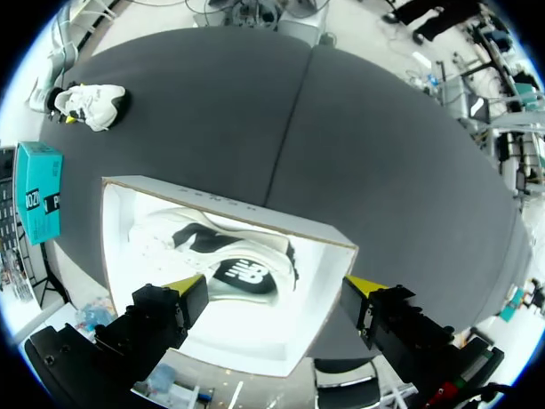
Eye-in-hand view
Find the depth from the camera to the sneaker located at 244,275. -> Depth: 26.0 cm.
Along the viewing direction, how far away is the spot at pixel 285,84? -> The camera is 27.4 cm from the spot at pixel 285,84.
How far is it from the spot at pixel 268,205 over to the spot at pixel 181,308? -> Around 23.7 cm.
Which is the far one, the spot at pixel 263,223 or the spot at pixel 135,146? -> The spot at pixel 135,146.
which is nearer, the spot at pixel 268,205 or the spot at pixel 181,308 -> The spot at pixel 181,308 is closer.
